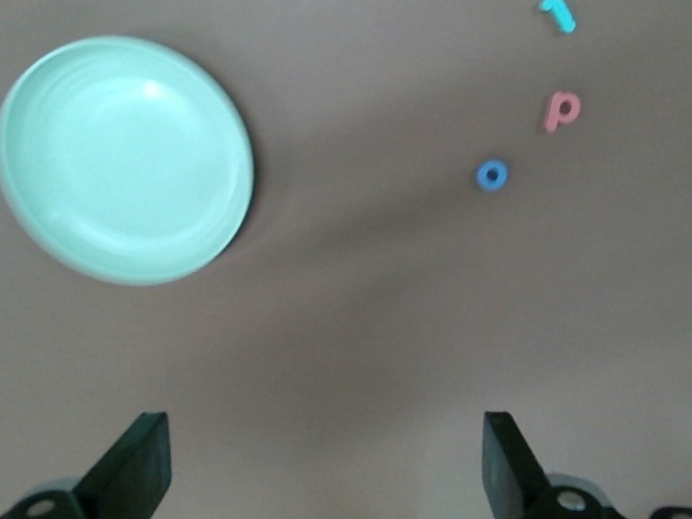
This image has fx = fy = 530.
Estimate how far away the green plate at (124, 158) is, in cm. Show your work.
Real size ~ 19.7 cm
Edges: (31, 67), (218, 253)
Size in the image = sqrt((218 - 31)**2 + (253 - 67)**2) = 264 px
Depth = focal length * real size / size in the image = 530 * 19.7 / 264 = 39.5 cm
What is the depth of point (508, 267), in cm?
48.8
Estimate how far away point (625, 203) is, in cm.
47.3
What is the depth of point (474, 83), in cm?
43.5
